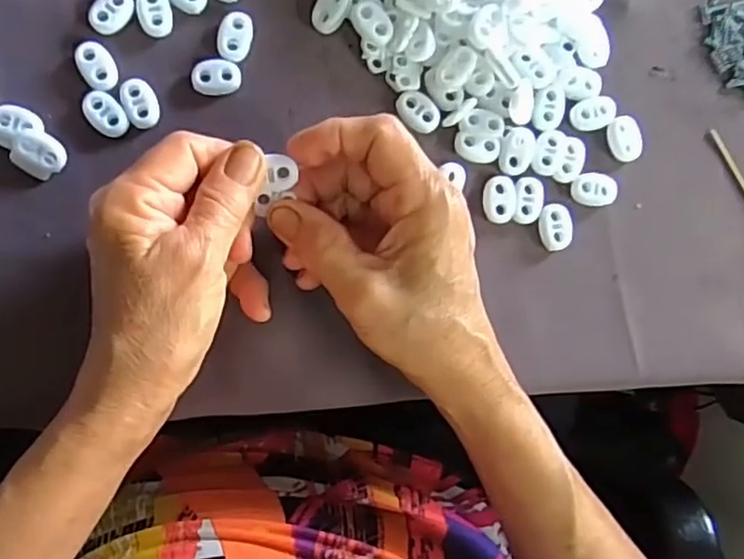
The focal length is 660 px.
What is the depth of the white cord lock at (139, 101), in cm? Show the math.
Edge pixels: (128, 79), (151, 128)
Real size ~ 2.5 cm
Size in the image = sqrt((151 - 128)**2 + (128 - 79)**2) = 54 px
Distance = focal length * real size / size in the image = 660 * 2.5 / 54 = 30.6 cm
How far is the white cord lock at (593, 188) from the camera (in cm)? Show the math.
Edge pixels: (569, 190), (618, 190)
Real size ~ 2.4 cm
Size in the image = 618 - 569 = 49 px
Distance = focal length * real size / size in the image = 660 * 2.4 / 49 = 32.3 cm
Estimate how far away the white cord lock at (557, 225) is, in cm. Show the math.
Edge pixels: (555, 203), (555, 252)
Real size ~ 2.4 cm
Size in the image = 252 - 203 = 49 px
Distance = focal length * real size / size in the image = 660 * 2.4 / 49 = 32.3 cm
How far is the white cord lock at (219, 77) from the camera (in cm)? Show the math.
Edge pixels: (190, 77), (241, 77)
Real size ~ 2.4 cm
Size in the image = 241 - 190 = 51 px
Distance = focal length * real size / size in the image = 660 * 2.4 / 51 = 31.1 cm
